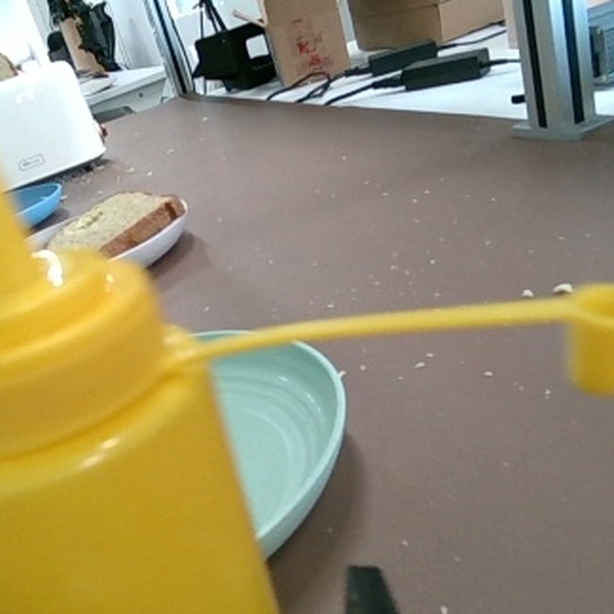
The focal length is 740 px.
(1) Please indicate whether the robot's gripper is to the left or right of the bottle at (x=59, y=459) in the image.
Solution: right
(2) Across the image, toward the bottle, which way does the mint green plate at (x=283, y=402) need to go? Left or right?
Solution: left
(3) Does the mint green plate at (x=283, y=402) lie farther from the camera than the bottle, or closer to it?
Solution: farther
